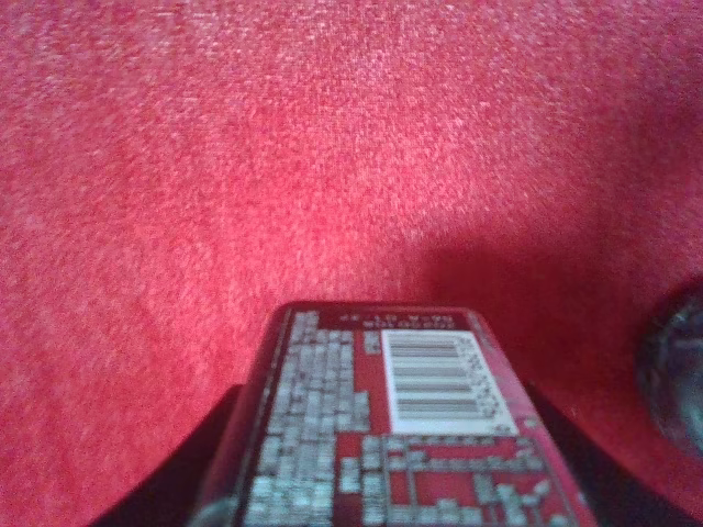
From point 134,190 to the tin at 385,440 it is 164 mm.
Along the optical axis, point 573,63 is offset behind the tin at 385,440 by 130 mm.
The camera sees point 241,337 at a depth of 235 mm.
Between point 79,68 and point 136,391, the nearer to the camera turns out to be point 79,68.
